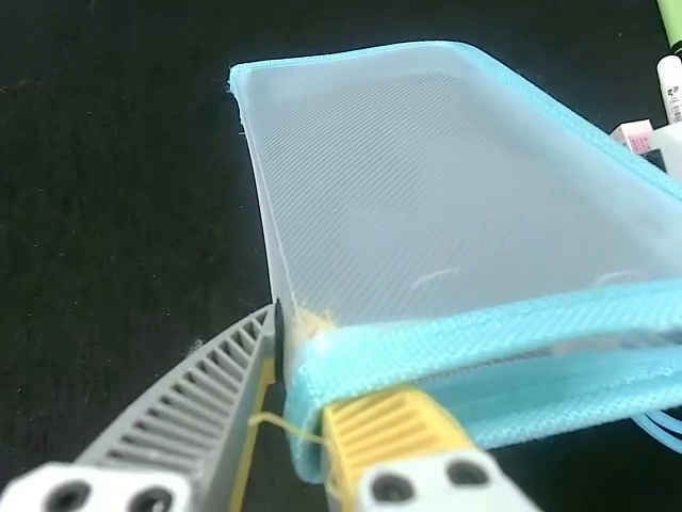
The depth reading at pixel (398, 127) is 24.7 centimeters.
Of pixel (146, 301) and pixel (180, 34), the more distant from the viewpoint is pixel (180, 34).
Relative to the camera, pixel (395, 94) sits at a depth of 26.3 centimeters.
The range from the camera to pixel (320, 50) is 28.3 centimeters.
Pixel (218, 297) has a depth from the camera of 24.3 centimeters.
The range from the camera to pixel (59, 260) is 25.2 centimeters.
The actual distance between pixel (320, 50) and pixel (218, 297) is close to 15.3 centimeters.
